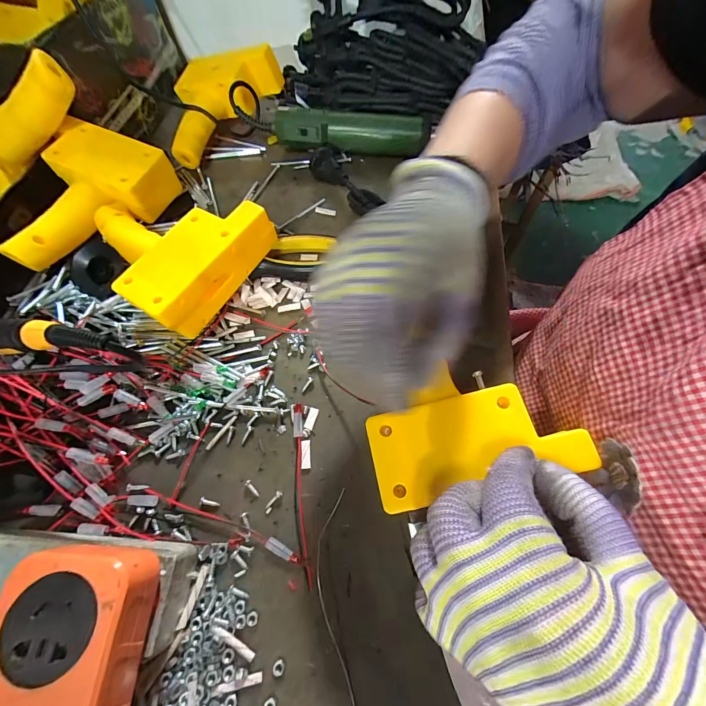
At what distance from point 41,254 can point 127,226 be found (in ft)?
0.253

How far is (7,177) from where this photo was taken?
313mm

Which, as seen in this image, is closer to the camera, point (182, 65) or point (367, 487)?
point (367, 487)

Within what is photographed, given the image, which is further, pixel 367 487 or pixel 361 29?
pixel 361 29

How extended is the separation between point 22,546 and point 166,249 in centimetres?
22.1

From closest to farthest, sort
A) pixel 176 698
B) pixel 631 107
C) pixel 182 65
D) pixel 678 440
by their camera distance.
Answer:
pixel 678 440
pixel 176 698
pixel 631 107
pixel 182 65

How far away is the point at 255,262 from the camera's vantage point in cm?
30.3

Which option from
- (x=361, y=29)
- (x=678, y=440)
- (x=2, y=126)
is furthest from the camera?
(x=361, y=29)

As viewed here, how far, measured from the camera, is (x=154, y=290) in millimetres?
251

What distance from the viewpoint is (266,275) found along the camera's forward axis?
1.049 feet

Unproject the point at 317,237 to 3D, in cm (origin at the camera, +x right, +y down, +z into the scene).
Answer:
(-3.5, -11.5, 32.1)

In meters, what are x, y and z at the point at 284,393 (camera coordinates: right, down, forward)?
(-0.058, 0.035, 0.267)

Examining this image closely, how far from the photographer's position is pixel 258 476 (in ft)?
0.779

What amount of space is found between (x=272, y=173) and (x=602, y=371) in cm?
39.8

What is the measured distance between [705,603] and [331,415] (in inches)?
8.62

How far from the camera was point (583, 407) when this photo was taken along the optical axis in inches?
7.74

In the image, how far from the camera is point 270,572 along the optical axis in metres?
0.209

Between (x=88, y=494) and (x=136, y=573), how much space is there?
3.96 inches

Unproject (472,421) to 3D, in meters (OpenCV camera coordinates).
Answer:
(0.074, 0.043, 0.195)

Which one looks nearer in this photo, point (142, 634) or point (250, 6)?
point (142, 634)

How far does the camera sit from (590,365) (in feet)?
0.634

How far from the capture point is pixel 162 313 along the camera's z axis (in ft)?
0.798

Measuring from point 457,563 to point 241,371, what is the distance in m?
0.215
